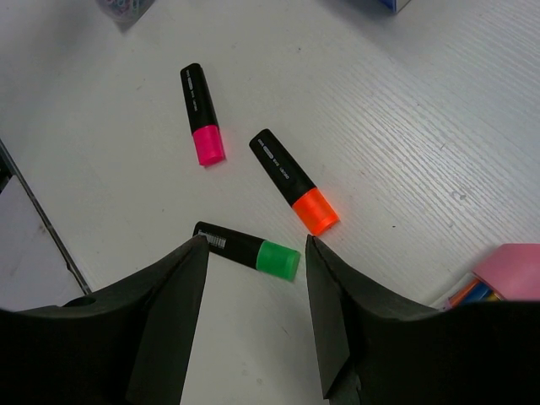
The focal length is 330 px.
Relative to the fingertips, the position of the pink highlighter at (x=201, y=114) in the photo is higher.
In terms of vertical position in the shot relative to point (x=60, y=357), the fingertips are further up.
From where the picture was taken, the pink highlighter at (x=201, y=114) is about 31.6 cm away.
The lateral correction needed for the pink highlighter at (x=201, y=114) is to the left.
